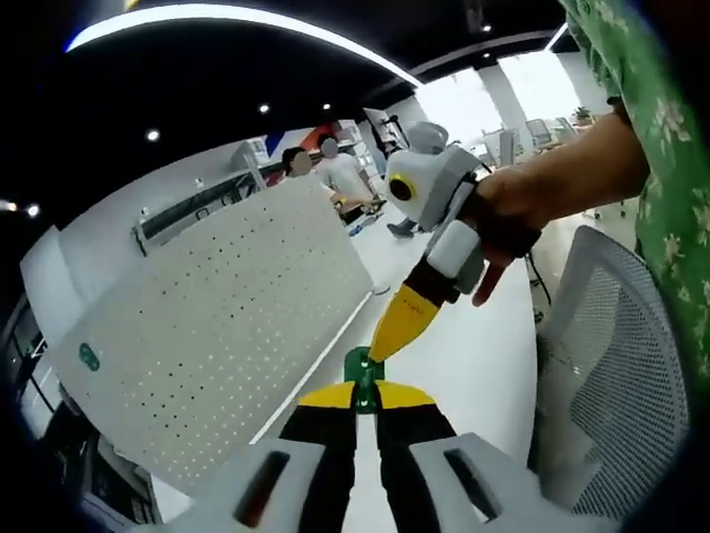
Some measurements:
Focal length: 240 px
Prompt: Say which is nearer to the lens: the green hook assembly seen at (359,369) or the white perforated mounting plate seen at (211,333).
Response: green hook assembly

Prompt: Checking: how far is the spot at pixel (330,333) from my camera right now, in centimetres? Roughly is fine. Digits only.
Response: 52

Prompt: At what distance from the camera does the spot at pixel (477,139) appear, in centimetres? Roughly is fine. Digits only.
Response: 421

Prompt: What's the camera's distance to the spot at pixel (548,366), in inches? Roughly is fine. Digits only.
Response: 9

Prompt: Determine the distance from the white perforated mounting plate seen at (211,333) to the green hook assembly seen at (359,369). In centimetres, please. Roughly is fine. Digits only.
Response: 32

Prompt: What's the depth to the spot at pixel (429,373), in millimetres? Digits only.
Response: 330

